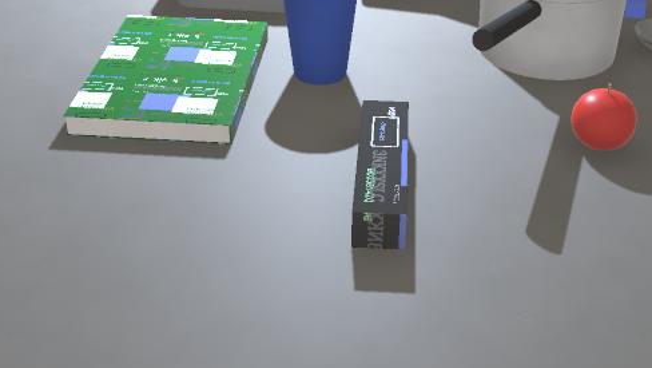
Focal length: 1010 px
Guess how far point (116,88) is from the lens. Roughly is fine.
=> Somewhere near 1073 mm.
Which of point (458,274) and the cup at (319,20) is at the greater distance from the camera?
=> The cup at (319,20) is the more distant one.
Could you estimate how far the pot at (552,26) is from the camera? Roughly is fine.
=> I'd say 1108 mm.
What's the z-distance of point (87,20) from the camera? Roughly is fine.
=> I'd say 1270 mm.
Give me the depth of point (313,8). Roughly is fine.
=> About 1070 mm from the camera.
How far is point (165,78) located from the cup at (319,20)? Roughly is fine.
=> My estimate is 177 mm.
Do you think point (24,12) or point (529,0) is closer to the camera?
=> Point (529,0), it seems.
